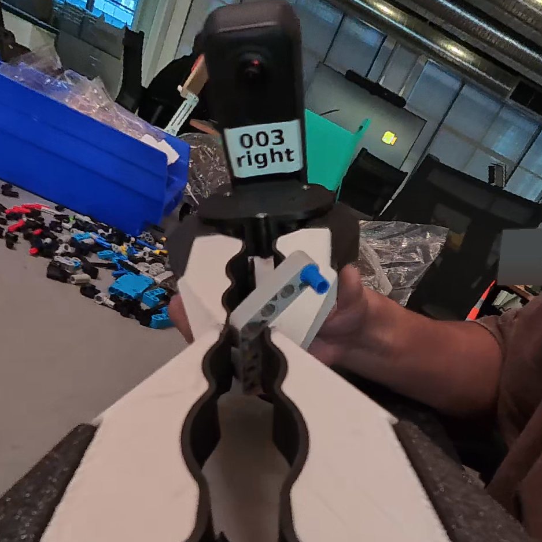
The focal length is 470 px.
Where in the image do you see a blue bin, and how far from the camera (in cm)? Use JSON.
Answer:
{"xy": [35, 139], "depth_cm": 52.8}

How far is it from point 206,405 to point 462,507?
0.173 ft

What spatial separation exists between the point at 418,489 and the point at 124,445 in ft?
0.18

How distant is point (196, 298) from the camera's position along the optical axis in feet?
0.60

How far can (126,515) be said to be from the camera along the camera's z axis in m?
0.07

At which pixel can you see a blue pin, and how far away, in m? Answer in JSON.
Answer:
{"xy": [317, 280], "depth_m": 0.135}

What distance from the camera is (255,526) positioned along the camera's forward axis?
0.712ft

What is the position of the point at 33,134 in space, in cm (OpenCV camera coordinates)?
(-25.3, -13.4, 52.7)

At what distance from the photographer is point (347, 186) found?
3.73 meters

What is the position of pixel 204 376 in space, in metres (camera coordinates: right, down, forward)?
(-0.016, 0.026, 0.106)

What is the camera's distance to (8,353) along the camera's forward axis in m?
0.26

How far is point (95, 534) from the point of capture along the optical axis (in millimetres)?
63

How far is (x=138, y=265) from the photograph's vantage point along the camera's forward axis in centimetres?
47.1

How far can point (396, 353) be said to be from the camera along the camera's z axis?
0.37 metres
